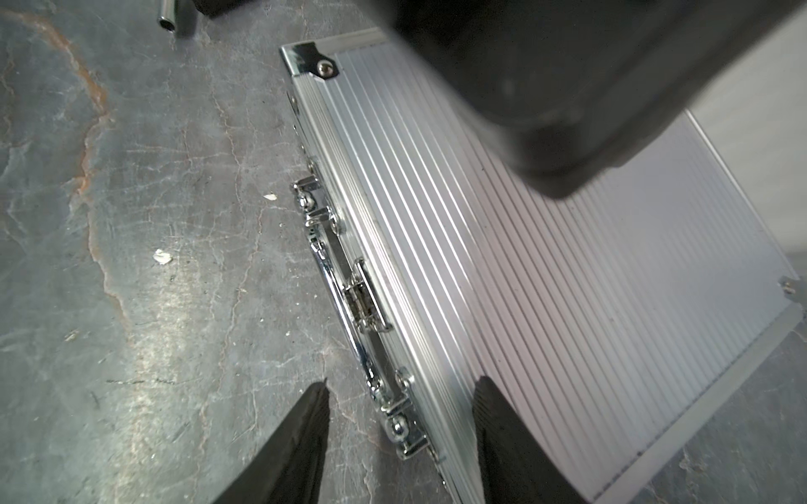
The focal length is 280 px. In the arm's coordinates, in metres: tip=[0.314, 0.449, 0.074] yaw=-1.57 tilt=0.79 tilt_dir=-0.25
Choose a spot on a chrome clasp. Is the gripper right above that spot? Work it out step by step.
Chrome clasp: at (364, 300)
Where the gripper would land: (377, 385)
Gap right in the image ≈ -0.011 m
Gap up in the image ≈ 0.034 m
Image right, in the arm's axes = (cos(yaw), sin(yaw)) = (cos(-1.57), sin(-1.57)) = (0.001, -1.000)
Image up, in the arm's axes = (-sin(yaw), cos(yaw)) = (1.000, 0.001)
Move = gap right × image right + gap up × image up = -0.011 × (0.001, -1.000) + 0.034 × (1.000, 0.001) = (0.034, 0.011) m
Target = tip + move = (0.314, 0.449) + (0.034, 0.011) = (0.348, 0.460) m
Distance to move = √(0.034² + 0.011²) = 0.036 m
Lined up (within 0.02 m)? 0.036 ≥ 0.02, so no
